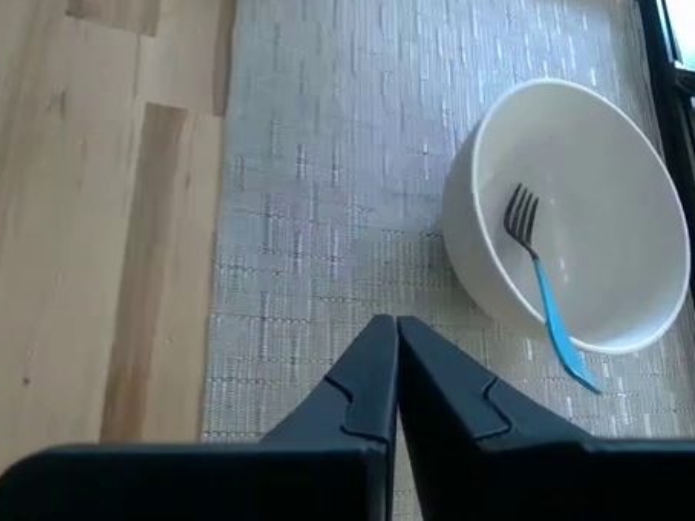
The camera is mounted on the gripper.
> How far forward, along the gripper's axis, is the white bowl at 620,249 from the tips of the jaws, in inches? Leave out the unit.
7.5
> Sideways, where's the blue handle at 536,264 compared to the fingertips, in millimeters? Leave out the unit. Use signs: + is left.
-91
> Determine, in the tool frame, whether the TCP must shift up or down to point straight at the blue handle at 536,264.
down
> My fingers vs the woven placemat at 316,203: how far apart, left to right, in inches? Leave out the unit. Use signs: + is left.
1.2
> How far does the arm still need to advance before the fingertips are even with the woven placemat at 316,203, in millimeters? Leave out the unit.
177
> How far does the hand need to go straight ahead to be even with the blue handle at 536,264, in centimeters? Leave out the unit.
16.0
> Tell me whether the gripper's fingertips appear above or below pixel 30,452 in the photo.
Above.
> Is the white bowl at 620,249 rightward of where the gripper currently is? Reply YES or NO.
YES.
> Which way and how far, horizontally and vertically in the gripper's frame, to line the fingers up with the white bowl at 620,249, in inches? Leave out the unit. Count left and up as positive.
(-6.1, -2.0)
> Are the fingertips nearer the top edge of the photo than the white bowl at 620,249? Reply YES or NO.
NO.
